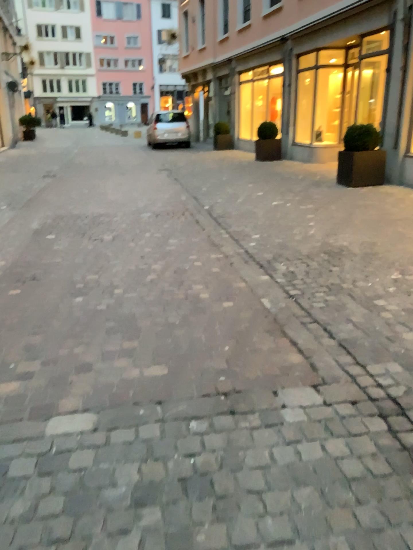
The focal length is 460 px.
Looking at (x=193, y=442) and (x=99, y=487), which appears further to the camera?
(x=193, y=442)

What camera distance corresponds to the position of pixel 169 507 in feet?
5.16

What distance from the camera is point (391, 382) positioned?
2277 mm

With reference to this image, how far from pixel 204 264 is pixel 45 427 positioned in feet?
7.85

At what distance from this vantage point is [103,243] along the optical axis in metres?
4.90

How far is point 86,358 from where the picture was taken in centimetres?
254

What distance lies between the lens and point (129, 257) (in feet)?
14.3

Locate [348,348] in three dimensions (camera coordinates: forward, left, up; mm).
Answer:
(2641, -818, -454)

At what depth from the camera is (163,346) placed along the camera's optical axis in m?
2.67

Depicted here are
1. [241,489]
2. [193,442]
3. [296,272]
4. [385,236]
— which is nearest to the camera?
[241,489]

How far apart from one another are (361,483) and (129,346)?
57.5 inches

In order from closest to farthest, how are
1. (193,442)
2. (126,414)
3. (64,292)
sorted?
(193,442), (126,414), (64,292)

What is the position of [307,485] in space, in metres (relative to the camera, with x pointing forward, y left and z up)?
(1.66, -0.37, -0.78)

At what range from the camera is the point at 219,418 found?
2012 millimetres

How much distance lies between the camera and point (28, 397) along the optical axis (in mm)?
2197

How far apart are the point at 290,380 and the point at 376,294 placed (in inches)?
55.1

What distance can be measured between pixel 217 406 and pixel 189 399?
139 millimetres

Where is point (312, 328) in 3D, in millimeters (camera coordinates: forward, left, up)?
(2896, -668, -376)

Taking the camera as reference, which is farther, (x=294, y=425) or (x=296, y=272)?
(x=296, y=272)

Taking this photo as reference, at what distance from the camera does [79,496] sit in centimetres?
162

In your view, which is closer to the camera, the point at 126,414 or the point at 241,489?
the point at 241,489

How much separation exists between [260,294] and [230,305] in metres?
0.32

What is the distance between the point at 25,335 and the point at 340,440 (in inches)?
76.0
